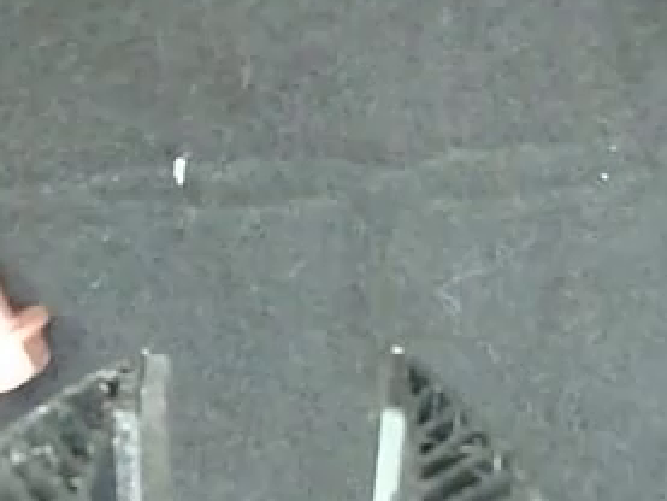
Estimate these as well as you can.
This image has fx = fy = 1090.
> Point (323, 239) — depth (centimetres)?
19.6 cm
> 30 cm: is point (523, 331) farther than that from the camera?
No
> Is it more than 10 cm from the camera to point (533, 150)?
Yes
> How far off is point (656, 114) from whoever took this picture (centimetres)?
18.7 cm
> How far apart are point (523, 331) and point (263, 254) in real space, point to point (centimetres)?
4.8 cm
